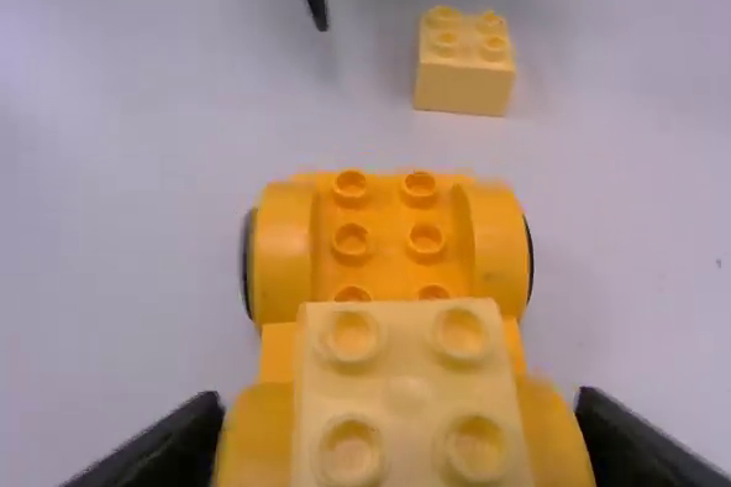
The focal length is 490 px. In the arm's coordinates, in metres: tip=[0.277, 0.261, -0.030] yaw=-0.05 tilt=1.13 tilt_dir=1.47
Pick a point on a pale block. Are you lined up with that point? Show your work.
Pale block: pixel (414, 412)
Spot straight below the gripper: (400, 417)
Gap right in the image ≈ -0.002 m
Gap up in the image ≈ -0.009 m
Image right, in the arm's axes = (cos(yaw), sin(yaw)) = (cos(-0.05), sin(-0.05)) = (0.999, -0.050)
Image up, in the arm's axes = (-sin(yaw), cos(yaw)) = (0.050, 0.999)
Move = gap right × image right + gap up × image up = -0.002 × (0.999, -0.050) + (-0.009) × (0.050, 0.999) = (-0.002, -0.009) m
Goal = tip + move = (0.277, 0.261) + (-0.002, -0.009) = (0.275, 0.252) m
Distance to move = √((-0.002)² + (-0.009)²) = 0.009 m
Lined up (within 0.02 m)? 0.009 < 0.02, so yes
